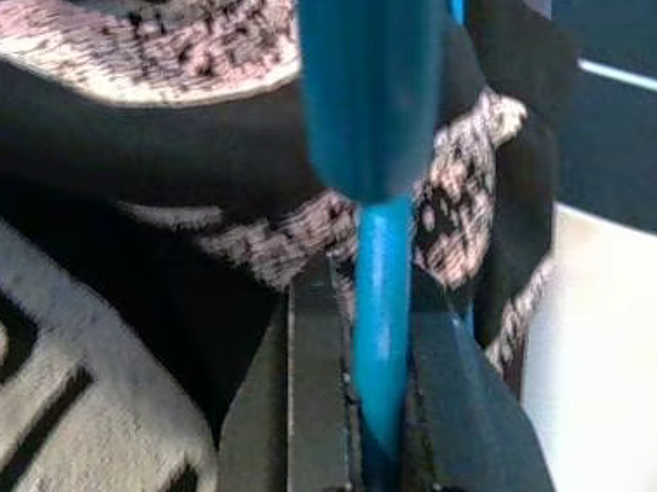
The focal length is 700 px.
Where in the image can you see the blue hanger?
(368, 33)

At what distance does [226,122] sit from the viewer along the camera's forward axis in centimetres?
12.7

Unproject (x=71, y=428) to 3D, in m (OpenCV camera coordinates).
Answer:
(-0.045, 0.032, 0.123)

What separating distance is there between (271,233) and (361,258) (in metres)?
0.054

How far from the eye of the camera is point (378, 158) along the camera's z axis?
6.1cm

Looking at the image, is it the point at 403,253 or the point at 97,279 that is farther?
the point at 97,279

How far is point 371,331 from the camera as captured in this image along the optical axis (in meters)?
0.076

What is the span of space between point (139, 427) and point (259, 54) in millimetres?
76

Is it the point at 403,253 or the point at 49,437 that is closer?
the point at 403,253

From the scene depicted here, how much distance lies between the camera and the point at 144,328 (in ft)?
0.442

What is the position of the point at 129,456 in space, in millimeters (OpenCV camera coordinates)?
(-35, 37, 126)

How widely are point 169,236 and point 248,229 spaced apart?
0.055 feet

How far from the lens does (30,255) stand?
0.426ft

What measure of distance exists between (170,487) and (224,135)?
0.063 metres

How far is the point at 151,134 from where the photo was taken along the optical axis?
122 millimetres

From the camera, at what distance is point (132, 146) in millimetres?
121

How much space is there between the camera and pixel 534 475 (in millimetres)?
71

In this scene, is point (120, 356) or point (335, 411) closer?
point (335, 411)
